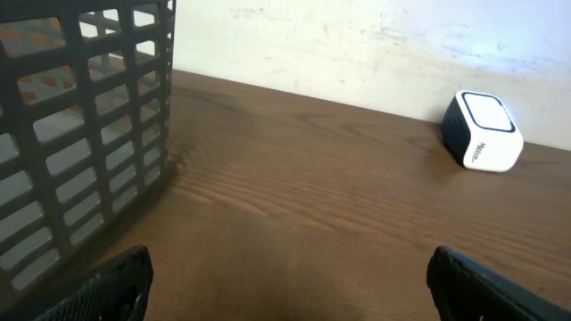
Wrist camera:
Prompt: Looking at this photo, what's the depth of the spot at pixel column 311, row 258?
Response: 281 millimetres, roughly.

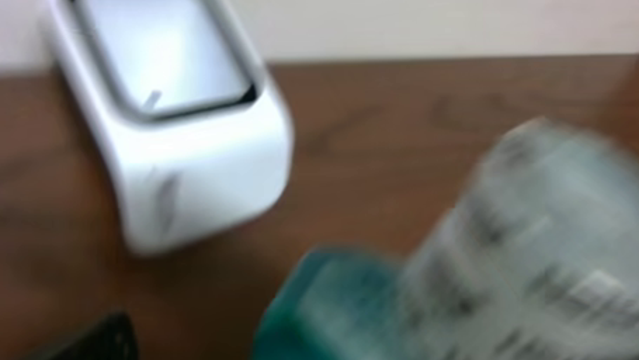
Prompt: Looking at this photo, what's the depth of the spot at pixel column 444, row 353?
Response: 70 millimetres, roughly.

